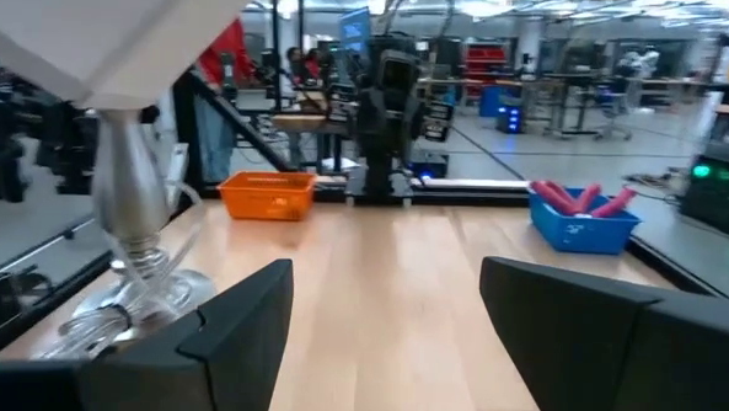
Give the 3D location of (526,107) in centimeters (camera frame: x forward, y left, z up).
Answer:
(544.1, -218.3, 131.6)

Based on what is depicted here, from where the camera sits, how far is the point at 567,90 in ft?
17.155

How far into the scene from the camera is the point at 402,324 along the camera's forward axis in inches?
16.00

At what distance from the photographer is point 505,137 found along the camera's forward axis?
18.480 feet

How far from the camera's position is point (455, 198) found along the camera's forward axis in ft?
2.510

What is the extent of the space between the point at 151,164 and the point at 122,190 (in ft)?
0.106

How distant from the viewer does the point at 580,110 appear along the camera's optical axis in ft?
17.334

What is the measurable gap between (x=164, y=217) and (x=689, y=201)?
3.875 m

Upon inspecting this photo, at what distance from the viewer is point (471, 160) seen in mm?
4545

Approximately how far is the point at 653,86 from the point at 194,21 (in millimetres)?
5973

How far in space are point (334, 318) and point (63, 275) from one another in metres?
0.336

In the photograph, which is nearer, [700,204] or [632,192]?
[632,192]

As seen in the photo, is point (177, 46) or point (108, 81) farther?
point (177, 46)

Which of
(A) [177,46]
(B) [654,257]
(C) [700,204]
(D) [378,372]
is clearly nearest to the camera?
(A) [177,46]

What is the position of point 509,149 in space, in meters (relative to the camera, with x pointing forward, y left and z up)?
(5.108, -1.832, 0.707)

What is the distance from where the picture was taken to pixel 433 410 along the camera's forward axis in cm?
30.4

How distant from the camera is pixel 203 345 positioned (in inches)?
2.45

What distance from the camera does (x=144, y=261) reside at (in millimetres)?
338

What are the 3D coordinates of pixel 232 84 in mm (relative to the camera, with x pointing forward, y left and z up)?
(2113, 701, 644)

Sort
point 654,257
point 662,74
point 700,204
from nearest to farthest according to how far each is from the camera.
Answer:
point 654,257 → point 700,204 → point 662,74

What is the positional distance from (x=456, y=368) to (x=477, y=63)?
5598 mm

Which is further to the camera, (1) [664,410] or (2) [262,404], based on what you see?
(2) [262,404]

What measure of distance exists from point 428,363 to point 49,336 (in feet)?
1.170
